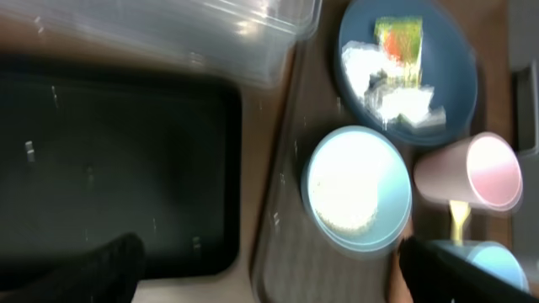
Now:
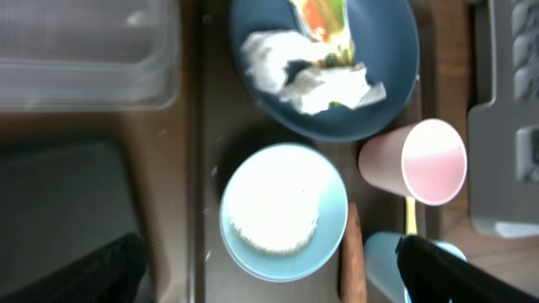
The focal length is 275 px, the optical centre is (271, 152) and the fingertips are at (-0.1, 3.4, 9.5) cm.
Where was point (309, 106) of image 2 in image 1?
[384, 108]
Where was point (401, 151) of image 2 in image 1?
[465, 157]
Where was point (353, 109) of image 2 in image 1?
[415, 125]
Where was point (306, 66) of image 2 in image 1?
[385, 78]
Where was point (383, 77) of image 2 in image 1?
[444, 104]
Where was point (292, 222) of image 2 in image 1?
[356, 208]
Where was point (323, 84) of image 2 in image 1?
[397, 93]
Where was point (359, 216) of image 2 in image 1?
[412, 221]
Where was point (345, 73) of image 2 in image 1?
[415, 91]
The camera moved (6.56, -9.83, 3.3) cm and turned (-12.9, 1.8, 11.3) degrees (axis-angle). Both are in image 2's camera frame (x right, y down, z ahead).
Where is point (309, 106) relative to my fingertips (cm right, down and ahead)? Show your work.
Same point in image 1: (384, 108)
Lens distortion: small
With the camera's turn undone = (384, 108) rotated by (12.9, -1.8, -11.3) degrees = (364, 20)
Parallax in y = 20 - 106 = -86 px
Pixels from centre = 20 - 152 = -132 px
Depth = (focal length * move down - pixels from centre * move ahead) / parallax = (275 * (-9.83) - (-132) * 3.3) / (-86) = (-2703.25 - (-435.6)) / (-86) = -2267.65 / (-86) = 26.4 cm
Right of the camera = (x - centre x) * depth / focal length = (309 - 271) * 26.4 / 275 = 3.6 cm
Down from the camera = (y - centre y) * depth / focal length = (106 - 152) * 26.4 / 275 = -4.4 cm
From the fingertips = (right, down, depth) - fingertips = (3.6, -4.4, 26.4) - (-0.1, 3.4, 9.5) = (3.7, -7.8, 16.9) cm
Is that point where the fingertips would close? no
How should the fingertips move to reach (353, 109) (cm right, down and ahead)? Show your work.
Same point in image 1: (415, 125)
Lens distortion: small
With the camera's turn undone = (415, 125) rotated by (12.9, -1.8, -11.3) degrees = (398, 32)
Parallax in y = 32 - 109 = -77 px
Pixels from centre = 32 - 152 = -120 px
Depth = (focal length * move down - pixels from centre * move ahead) / parallax = (275 * (-9.83) - (-120) * 3.3) / (-77) = (-2703.25 - (-396)) / (-77) = -2307.25 / (-77) = 30.0 cm
Right of the camera = (x - centre x) * depth / focal length = (353 - 271) * 30.0 / 275 = 8.9 cm
Down from the camera = (y - centre y) * depth / focal length = (109 - 152) * 30.0 / 275 = -4.7 cm
From the fingertips = (right, down, depth) - fingertips = (8.9, -4.7, 30.0) - (-0.1, 3.4, 9.5) = (9.0, -8.1, 20.5) cm
Is that point where the fingertips would close? no
